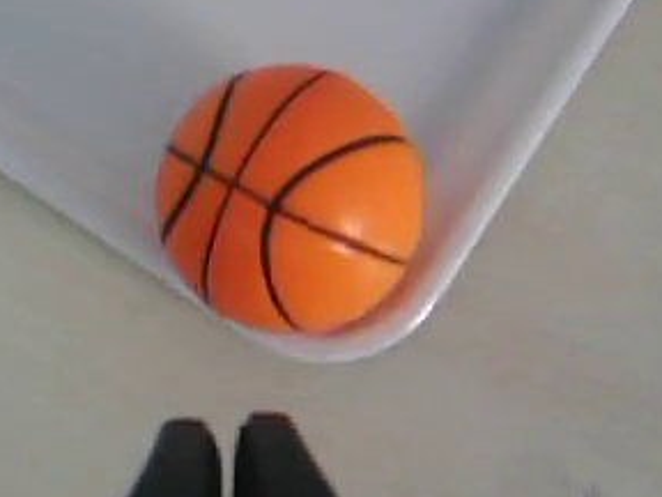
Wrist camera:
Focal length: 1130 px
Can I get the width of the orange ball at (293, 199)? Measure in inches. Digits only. 2.2
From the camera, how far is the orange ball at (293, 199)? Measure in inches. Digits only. 8.7
